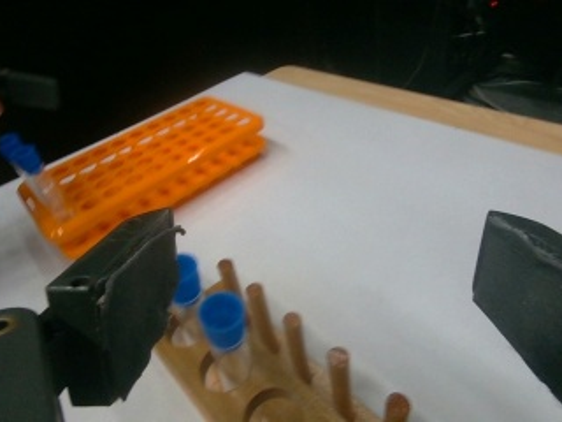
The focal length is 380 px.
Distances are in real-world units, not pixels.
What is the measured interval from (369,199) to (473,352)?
6.54 inches

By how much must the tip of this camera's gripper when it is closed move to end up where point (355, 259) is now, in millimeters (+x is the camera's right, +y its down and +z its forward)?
(50, 33, 197)

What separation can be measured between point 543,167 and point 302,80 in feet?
1.363

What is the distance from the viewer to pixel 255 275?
31.4cm

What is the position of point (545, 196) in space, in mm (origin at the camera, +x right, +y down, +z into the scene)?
(231, -13, 326)

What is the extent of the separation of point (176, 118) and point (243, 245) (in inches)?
8.11

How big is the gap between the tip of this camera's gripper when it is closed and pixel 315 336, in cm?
17.1

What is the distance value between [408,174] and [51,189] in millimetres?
324

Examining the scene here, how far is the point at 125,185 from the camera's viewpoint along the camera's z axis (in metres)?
0.362

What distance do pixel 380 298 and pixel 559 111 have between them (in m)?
1.792

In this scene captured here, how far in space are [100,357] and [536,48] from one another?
80.64 inches

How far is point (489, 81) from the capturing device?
6.204 ft

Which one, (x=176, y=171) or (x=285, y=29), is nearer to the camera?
(x=176, y=171)

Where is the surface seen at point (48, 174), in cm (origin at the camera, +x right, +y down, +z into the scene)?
(-18.8, -2.9, 31.0)

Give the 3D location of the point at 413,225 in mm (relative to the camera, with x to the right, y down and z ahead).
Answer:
(114, 13, 327)

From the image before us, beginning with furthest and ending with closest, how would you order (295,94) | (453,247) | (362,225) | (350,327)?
(295,94) → (362,225) → (453,247) → (350,327)

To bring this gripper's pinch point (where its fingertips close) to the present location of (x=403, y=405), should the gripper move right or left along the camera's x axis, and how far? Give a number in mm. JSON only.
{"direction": "right", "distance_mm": 38}

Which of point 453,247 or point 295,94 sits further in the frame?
point 295,94

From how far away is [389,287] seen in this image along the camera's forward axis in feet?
0.928

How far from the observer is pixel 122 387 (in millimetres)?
70

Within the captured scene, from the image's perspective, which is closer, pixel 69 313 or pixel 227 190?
pixel 69 313

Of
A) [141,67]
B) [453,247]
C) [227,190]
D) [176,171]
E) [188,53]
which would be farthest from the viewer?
[188,53]

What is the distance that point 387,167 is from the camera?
396mm

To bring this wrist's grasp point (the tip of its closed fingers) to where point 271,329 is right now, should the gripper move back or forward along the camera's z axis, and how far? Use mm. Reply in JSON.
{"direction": "forward", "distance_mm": 115}

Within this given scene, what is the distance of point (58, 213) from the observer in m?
0.330

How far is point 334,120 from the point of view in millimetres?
494

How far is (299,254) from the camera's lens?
0.324m
